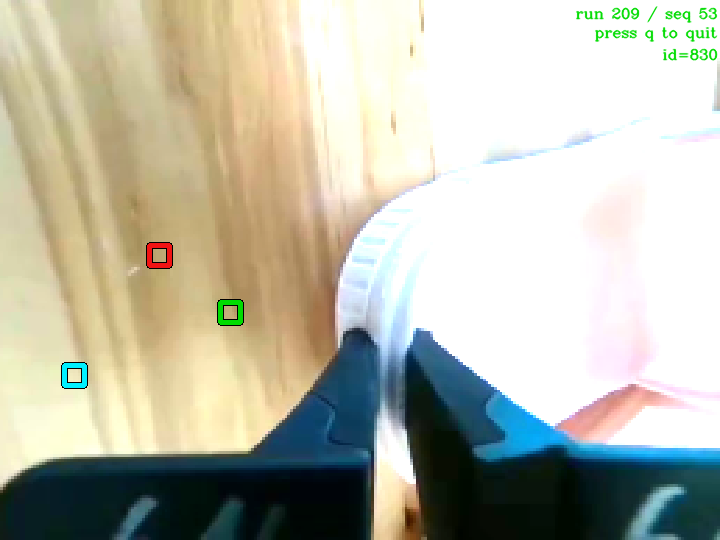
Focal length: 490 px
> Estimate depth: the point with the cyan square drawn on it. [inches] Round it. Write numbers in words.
Four inches.
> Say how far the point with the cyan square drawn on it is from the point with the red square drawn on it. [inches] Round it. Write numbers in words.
One inch.
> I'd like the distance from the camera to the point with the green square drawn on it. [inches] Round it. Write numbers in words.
Four inches.
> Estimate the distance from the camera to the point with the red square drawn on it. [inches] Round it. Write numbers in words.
Four inches.
